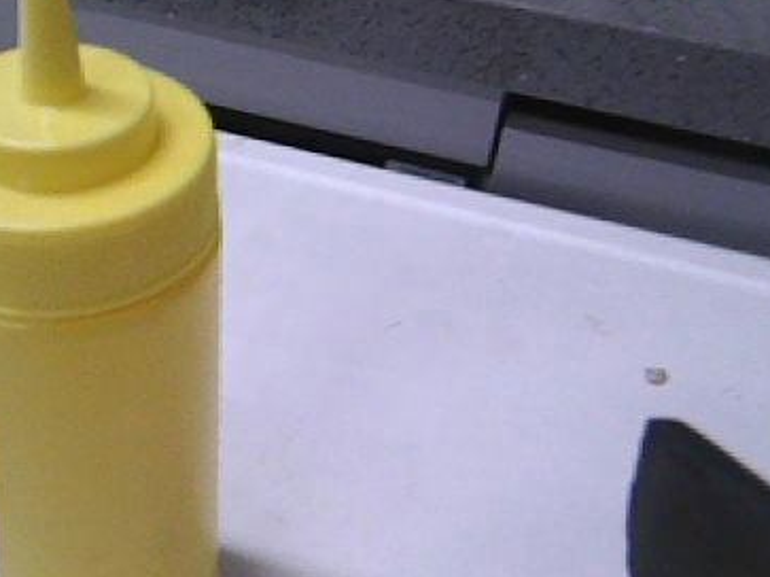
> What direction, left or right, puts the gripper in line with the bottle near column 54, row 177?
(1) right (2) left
(2)
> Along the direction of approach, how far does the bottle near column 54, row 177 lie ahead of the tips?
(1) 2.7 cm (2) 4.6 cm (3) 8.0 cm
(3)
